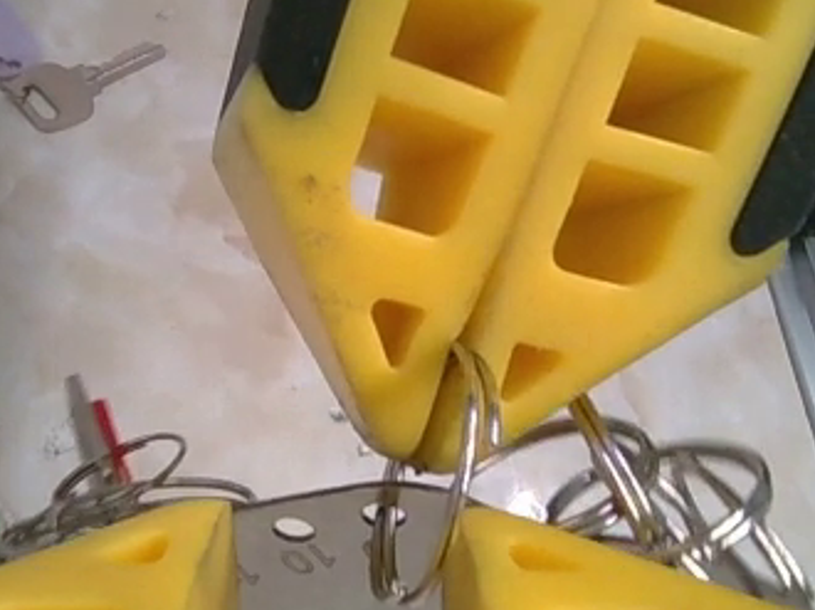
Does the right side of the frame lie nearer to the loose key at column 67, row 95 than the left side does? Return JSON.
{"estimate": "no"}
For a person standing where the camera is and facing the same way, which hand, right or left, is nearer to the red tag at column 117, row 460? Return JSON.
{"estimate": "left"}
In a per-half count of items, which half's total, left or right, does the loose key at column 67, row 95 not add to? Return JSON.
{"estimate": "right"}
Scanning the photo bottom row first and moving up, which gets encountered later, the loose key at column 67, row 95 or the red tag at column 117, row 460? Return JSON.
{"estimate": "the loose key"}
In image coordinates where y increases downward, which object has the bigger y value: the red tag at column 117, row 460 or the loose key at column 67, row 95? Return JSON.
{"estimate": "the red tag"}
